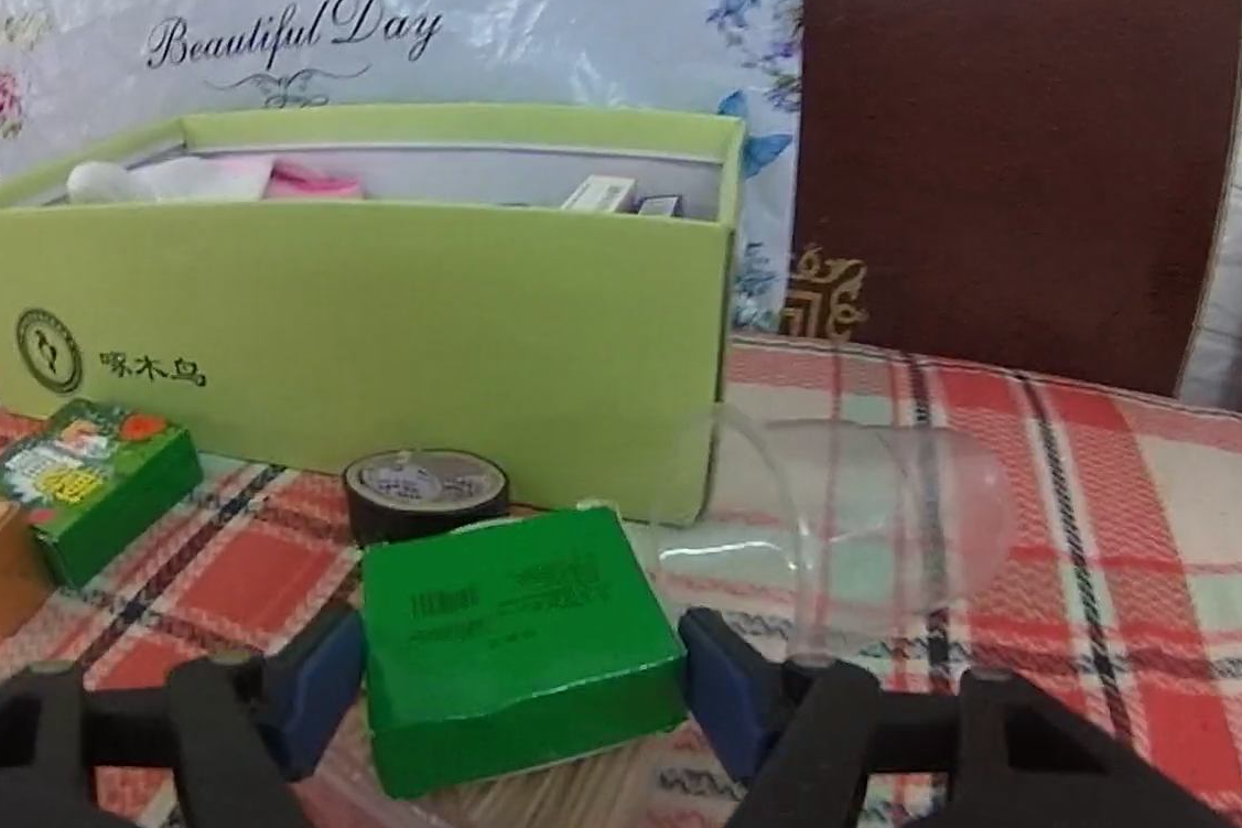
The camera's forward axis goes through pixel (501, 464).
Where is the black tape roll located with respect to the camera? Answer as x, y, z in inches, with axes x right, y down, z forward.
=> -1.2, 0.7, 8.5
